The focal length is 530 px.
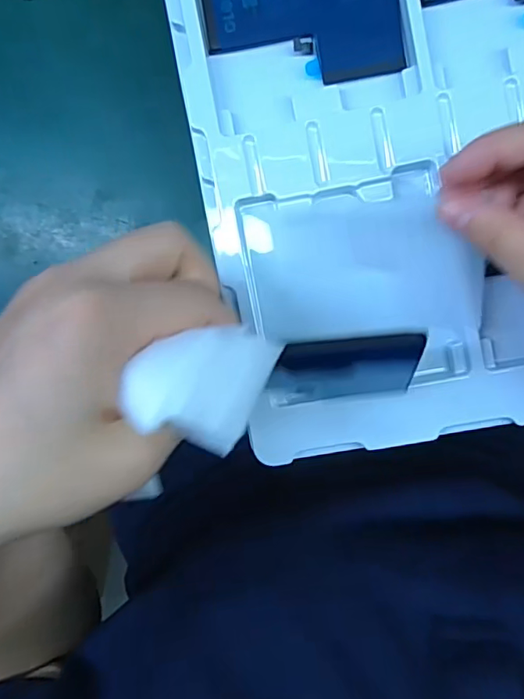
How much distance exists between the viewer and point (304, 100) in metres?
0.245

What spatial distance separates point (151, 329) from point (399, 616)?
0.147m

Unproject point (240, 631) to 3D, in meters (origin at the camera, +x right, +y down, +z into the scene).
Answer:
(-0.008, 0.105, 0.208)

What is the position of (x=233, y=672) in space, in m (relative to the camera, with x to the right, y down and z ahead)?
(-0.010, 0.113, 0.196)

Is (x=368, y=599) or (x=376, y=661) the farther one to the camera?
(x=368, y=599)

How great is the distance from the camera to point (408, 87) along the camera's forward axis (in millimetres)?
241

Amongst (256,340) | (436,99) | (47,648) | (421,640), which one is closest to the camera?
(256,340)

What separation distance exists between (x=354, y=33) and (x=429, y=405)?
0.590 feet

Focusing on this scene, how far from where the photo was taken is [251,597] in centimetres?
22.0

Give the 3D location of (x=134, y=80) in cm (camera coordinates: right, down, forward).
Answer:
(-7.3, -15.6, 29.5)

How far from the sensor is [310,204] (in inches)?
9.80

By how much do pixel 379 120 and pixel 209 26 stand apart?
0.093 m

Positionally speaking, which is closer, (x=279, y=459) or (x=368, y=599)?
(x=368, y=599)

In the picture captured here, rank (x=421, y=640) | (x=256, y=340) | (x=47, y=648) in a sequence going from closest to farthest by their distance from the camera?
(x=256, y=340)
(x=421, y=640)
(x=47, y=648)

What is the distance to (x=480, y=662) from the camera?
19.8 cm

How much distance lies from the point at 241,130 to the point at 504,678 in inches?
9.44

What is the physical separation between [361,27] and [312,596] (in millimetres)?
252

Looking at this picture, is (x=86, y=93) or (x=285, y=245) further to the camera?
(x=86, y=93)

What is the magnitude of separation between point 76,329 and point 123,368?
20mm

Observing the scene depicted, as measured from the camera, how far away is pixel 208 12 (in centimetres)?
24.3

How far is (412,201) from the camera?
247 mm

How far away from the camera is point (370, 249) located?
0.841ft

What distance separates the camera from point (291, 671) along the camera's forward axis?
0.196 m
